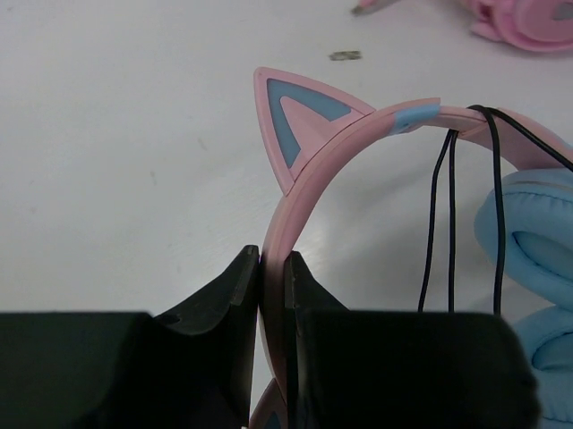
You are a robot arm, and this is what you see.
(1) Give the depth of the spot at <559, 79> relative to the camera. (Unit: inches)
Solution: Somewhere near 12.6 in.
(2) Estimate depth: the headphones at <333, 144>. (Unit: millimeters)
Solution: The headphones at <333, 144> sits about 138 mm away.
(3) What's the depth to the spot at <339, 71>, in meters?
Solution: Close to 0.356 m.
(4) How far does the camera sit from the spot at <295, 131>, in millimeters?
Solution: About 138 mm from the camera.
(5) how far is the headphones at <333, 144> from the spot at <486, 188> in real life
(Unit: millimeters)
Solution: Roughly 245 mm.
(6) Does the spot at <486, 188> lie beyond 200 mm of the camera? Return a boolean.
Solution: true
